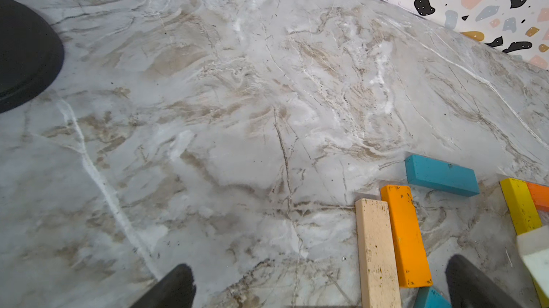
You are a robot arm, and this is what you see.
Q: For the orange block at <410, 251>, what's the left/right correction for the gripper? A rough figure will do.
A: 4 inches right
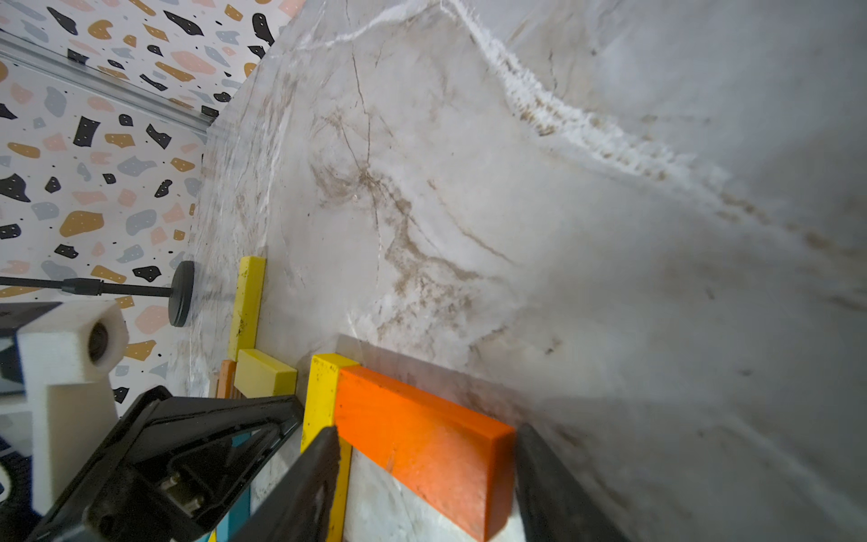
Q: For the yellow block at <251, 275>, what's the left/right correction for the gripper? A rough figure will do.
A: 6 inches left
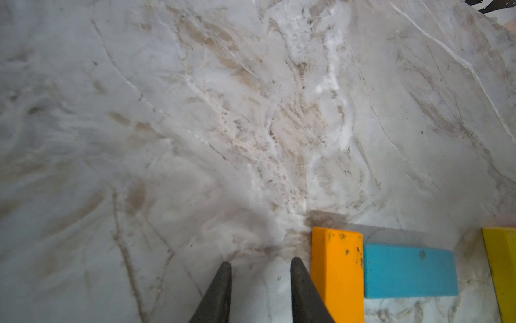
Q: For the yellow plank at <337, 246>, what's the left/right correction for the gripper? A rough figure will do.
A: 2 inches right
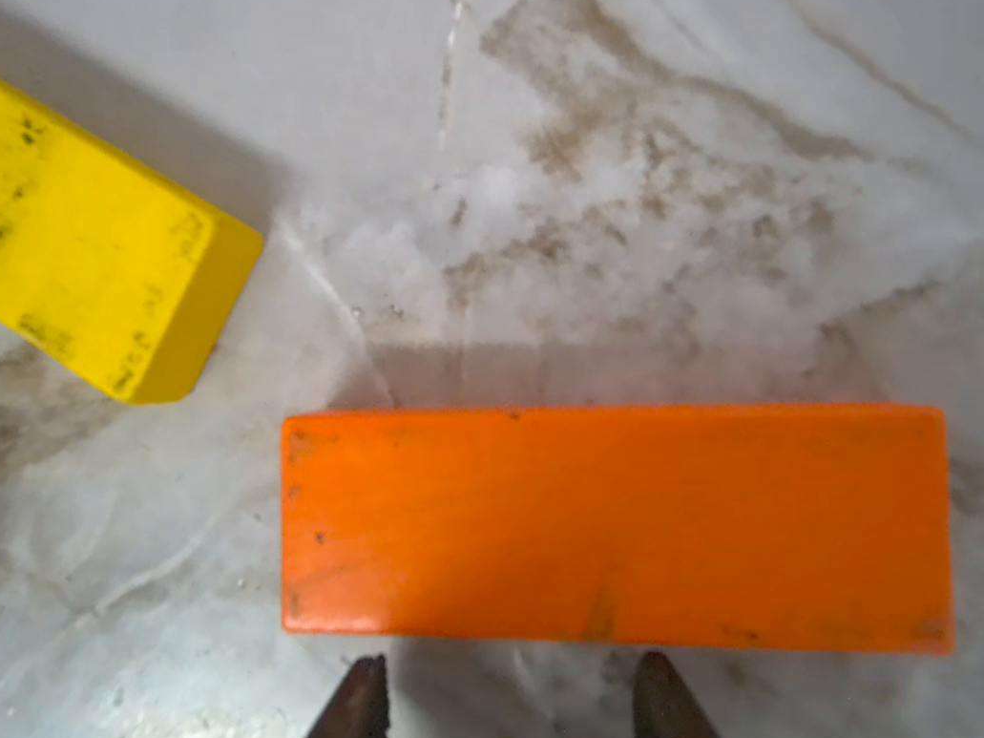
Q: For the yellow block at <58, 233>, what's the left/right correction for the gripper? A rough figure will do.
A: 3 inches left
